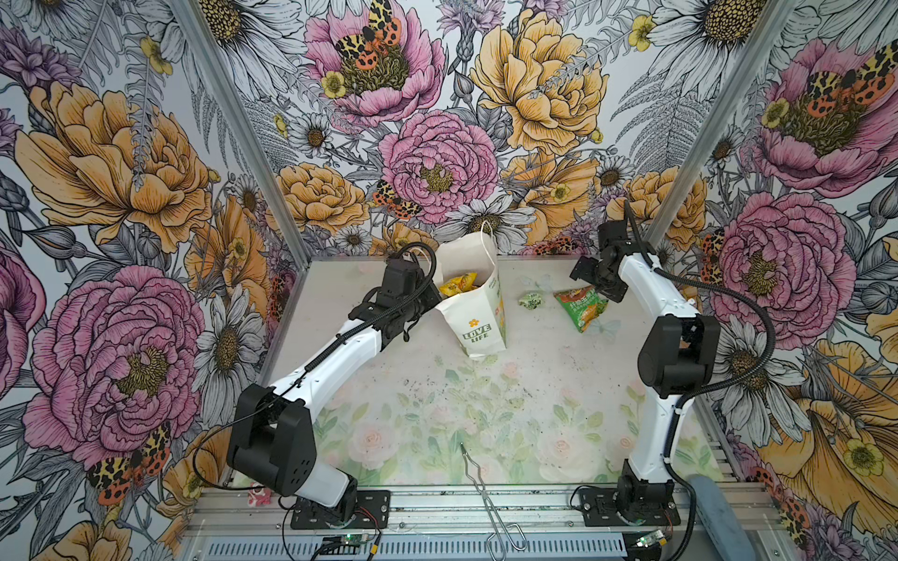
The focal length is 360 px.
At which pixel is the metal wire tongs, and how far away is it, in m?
(496, 544), 0.719 m
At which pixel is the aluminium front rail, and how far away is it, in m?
(505, 524), 0.742 m
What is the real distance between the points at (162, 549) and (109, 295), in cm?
49.6
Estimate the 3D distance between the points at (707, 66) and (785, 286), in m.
0.529
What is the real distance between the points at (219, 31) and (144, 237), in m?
0.483
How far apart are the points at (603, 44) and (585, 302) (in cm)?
64.0
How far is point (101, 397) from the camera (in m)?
0.563
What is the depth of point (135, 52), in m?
0.621
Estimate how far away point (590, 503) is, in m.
0.758
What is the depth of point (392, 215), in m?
1.139
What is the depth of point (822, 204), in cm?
66.0
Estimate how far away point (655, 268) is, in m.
0.646
